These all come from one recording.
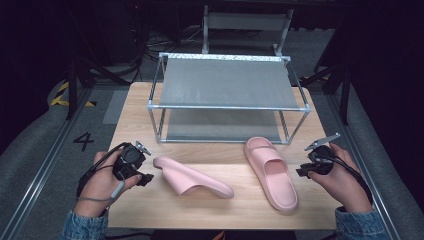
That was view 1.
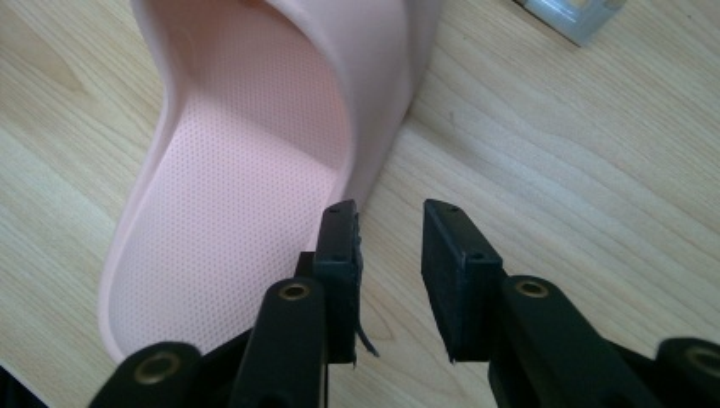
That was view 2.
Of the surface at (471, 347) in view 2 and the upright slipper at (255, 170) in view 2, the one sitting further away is the upright slipper at (255, 170) in view 2.
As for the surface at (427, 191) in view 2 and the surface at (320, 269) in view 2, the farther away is the surface at (427, 191) in view 2.
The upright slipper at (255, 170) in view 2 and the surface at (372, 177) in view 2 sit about 4.9 centimeters from each other.
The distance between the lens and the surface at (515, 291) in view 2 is 7.1 centimeters.
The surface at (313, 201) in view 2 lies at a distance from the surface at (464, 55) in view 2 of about 10.7 centimeters.
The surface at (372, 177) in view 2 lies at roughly 16.0 centimeters from the camera.
